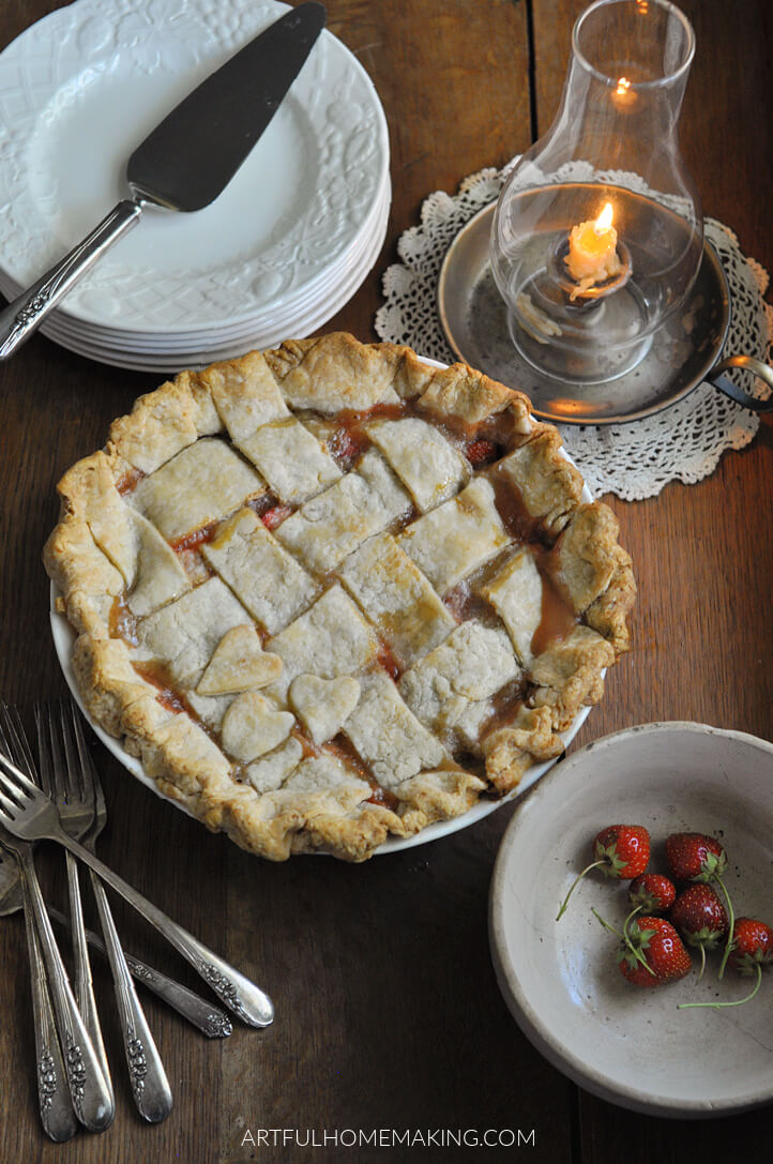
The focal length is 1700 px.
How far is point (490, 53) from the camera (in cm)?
92.3
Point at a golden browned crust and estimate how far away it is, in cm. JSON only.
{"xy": [132, 552], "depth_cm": 75.0}
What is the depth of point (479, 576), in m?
0.75
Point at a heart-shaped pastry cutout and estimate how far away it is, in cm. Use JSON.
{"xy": [239, 664], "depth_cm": 72.7}
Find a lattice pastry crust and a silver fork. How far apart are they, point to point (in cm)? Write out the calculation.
Lattice pastry crust: pixel (337, 593), depth ≈ 74.1 cm
Silver fork: pixel (88, 829), depth ≈ 75.2 cm
Offset across the image ≈ 15.2 cm
Depth offset = 75.2 − 74.1 = 1.1 cm
Distance = √(offset across the image² + depth offset²) = √(15.2² + 1.1²) = 15.2 cm
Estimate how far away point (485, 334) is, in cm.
85.4
